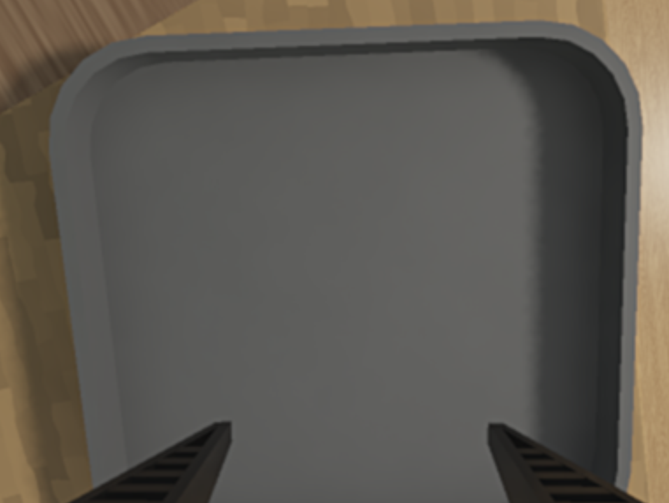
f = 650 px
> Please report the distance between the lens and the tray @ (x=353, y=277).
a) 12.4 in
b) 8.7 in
a
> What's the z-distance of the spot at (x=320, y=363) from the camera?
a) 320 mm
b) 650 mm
a
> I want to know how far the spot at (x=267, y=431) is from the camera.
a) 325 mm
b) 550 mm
a
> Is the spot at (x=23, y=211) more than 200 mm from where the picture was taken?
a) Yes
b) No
a
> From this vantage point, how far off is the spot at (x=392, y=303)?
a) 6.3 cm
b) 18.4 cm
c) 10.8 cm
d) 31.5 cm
d
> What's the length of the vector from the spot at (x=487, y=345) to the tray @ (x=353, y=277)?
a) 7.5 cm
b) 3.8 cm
a
